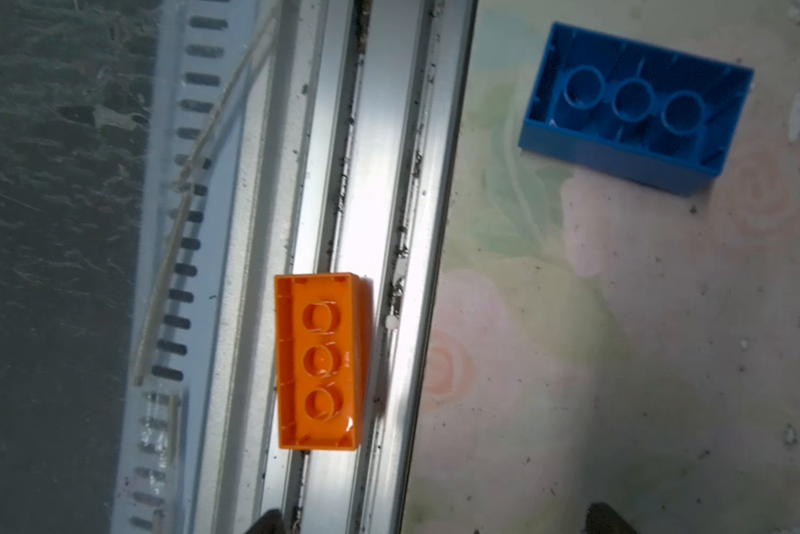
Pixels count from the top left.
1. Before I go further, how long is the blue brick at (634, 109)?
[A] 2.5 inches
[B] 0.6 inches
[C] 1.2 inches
A
